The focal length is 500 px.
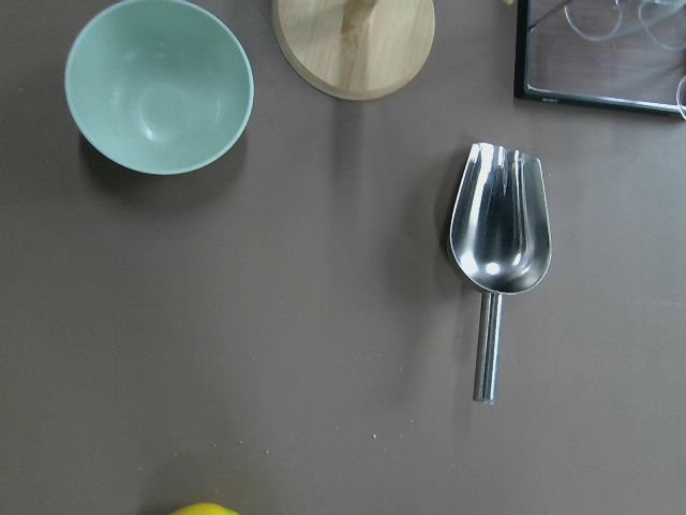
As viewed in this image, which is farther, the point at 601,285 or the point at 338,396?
the point at 601,285

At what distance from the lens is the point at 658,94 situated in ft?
1.687

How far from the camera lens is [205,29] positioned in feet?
1.282

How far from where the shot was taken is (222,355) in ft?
1.416

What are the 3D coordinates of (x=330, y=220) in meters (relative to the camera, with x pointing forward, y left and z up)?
(0.452, 0.012, 0.032)

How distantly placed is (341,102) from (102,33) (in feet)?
0.655

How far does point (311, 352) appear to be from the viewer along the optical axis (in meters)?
0.447

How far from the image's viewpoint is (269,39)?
444mm

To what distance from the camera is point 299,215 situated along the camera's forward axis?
446 mm

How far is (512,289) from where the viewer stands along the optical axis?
0.441m

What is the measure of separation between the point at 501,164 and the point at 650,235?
0.619 ft

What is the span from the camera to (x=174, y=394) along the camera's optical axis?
423mm

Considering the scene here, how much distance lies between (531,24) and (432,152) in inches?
6.52

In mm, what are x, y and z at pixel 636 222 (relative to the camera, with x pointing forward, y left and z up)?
(515, -304, 35)

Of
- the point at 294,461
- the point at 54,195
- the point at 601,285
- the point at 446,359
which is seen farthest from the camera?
the point at 601,285

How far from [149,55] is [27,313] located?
0.234 meters

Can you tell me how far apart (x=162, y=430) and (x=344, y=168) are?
0.912 ft

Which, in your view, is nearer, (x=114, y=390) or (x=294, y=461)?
(x=114, y=390)

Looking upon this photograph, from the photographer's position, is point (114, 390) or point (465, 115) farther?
point (465, 115)

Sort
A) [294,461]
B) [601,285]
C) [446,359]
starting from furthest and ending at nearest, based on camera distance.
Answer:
1. [601,285]
2. [446,359]
3. [294,461]

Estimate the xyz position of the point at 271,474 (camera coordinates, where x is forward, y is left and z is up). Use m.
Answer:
(0.439, 0.064, -0.194)

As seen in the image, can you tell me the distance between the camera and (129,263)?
41.7cm
